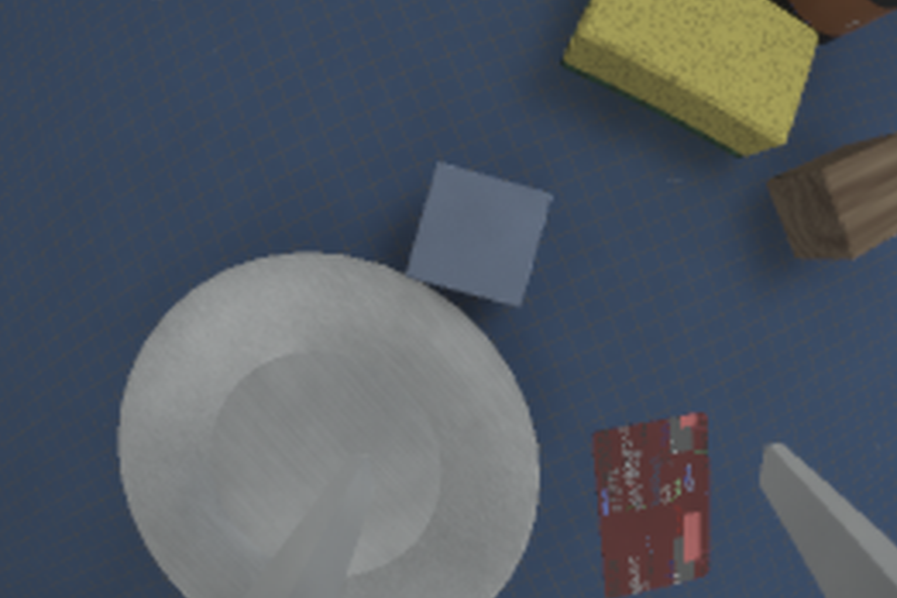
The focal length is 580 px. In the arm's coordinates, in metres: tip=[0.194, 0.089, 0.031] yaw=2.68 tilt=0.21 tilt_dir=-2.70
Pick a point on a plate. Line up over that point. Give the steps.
Plate: at (307, 400)
Going straight down, the gripper lands at: (507, 365)
Gap right in the picture ≈ -0.081 m
Gap up in the picture ≈ -0.010 m
Picture right, in the arm's axes = (cos(yaw), sin(yaw)) = (cos(2.68), sin(2.68)) = (-0.895, 0.445)
Picture up, in the arm's axes = (-sin(yaw), cos(yaw)) = (-0.445, -0.895)
Move = gap right · picture right + gap up · picture up = -0.081 · (-0.895, 0.445) + (-0.010) · (-0.445, -0.895) = (0.077, -0.027) m
New position = tip + move = (0.194, 0.089) + (0.077, -0.027) = (0.271, 0.062) m
Length of the move = √(0.077² + (-0.027)²) = 0.082 m
Lined up to begin with (within 0.02 m)? 0.082 ≥ 0.02, so no
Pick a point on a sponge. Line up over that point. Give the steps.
Sponge: at (692, 46)
Going straight down, the gripper lands at: (507, 365)
Gap right in the picture ≈ 0.066 m
Gap up in the picture ≈ 0.122 m
Picture right, in the arm's axes = (cos(yaw), sin(yaw)) = (cos(2.68), sin(2.68)) = (-0.895, 0.445)
Picture up, in the arm's axes = (-sin(yaw), cos(yaw)) = (-0.445, -0.895)
Move = gap right · picture right + gap up · picture up = 0.066 · (-0.895, 0.445) + 0.122 · (-0.445, -0.895) = (-0.113, -0.080) m
New position = tip + move = (0.194, 0.089) + (-0.113, -0.080) = (0.081, 0.009) m
Length of the move = √((-0.113)² + (-0.080)²) = 0.138 m
Lined up to begin with (within 0.02 m)? 0.138 ≥ 0.02, so no
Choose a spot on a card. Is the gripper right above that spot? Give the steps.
Card: at (654, 503)
Going straight down, the gripper lands at: (507, 365)
Gap right in the picture ≈ 0.066 m
Gap up in the picture ≈ -0.066 m
Picture right, in the arm's axes = (cos(yaw), sin(yaw)) = (cos(2.68), sin(2.68)) = (-0.895, 0.445)
Picture up, in the arm's axes = (-sin(yaw), cos(yaw)) = (-0.445, -0.895)
Move = gap right · picture right + gap up · picture up = 0.066 · (-0.895, 0.445) + (-0.066) · (-0.445, -0.895) = (-0.030, 0.088) m
New position = tip + move = (0.194, 0.089) + (-0.030, 0.088) = (0.164, 0.177) m
Length of the move = √((-0.030)² + 0.088²) = 0.093 m
Lined up (within 0.02 m)? 0.093 ≥ 0.02, so no
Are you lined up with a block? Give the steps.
Block: at (479, 235)
Going straight down, the gripper lands at: (507, 365)
Gap right in the picture ≈ -0.012 m
Gap up in the picture ≈ 0.050 m
Picture right, in the arm's axes = (cos(yaw), sin(yaw)) = (cos(2.68), sin(2.68)) = (-0.895, 0.445)
Picture up, in the arm's axes = (-sin(yaw), cos(yaw)) = (-0.445, -0.895)
Move = gap right · picture right + gap up · picture up = -0.012 · (-0.895, 0.445) + 0.050 · (-0.445, -0.895) = (-0.012, -0.050) m
New position = tip + move = (0.194, 0.089) + (-0.012, -0.050) = (0.182, 0.039) m
Length of the move = √((-0.012)² + (-0.050)²) = 0.051 m
Lined up (within 0.02 m)? 0.051 ≥ 0.02, so no
